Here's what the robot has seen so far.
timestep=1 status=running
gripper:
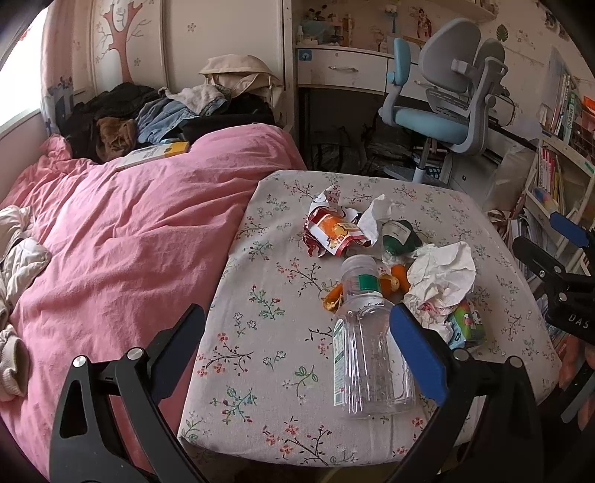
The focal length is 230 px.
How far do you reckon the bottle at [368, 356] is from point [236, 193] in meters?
It comes to 0.337 m.
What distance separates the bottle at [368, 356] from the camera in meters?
Roughly 0.148 m from the viewpoint.
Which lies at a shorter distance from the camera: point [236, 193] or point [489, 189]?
Closer: point [236, 193]
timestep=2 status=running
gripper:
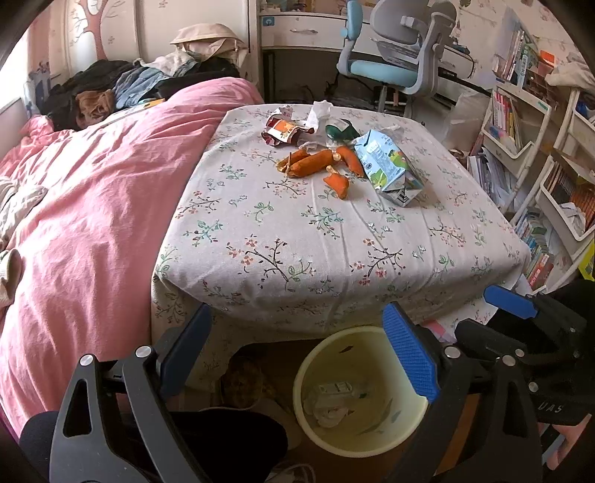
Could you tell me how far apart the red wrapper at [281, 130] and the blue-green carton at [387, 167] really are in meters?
About 0.198 m.
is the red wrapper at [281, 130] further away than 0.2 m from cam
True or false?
True.
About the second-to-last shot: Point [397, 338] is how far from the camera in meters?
I'd estimate 0.100 m.
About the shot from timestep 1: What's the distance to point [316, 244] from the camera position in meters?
Maybe 0.306 m.
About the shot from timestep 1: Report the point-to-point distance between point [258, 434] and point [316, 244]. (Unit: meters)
Roughly 0.237 m in a straight line.
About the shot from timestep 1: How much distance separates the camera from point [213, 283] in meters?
Looks like 0.268 m.
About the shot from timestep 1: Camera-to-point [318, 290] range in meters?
Maybe 0.268 m.
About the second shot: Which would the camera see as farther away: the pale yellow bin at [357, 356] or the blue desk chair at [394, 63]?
The blue desk chair, I'd say.
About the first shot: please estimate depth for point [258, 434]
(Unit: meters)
Somewhere near 0.142 m.
